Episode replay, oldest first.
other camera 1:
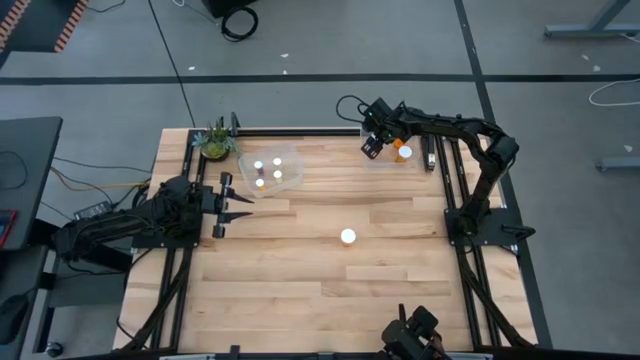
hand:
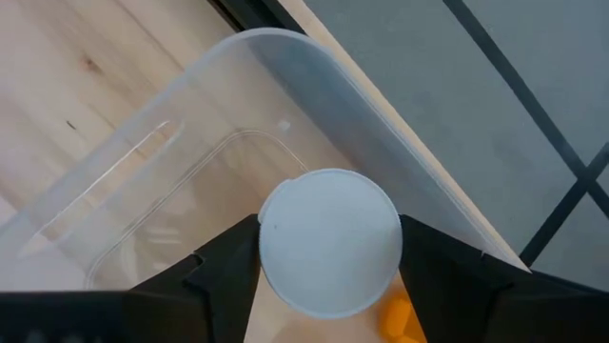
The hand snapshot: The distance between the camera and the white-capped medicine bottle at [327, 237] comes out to 10 cm.
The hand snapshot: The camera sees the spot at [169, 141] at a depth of 15 cm.
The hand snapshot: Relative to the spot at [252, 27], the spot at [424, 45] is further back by 79 cm.
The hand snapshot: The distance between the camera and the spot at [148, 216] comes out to 15 cm.
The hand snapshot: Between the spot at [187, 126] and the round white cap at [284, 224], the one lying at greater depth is the spot at [187, 126].
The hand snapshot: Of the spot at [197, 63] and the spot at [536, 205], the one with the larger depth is the spot at [536, 205].
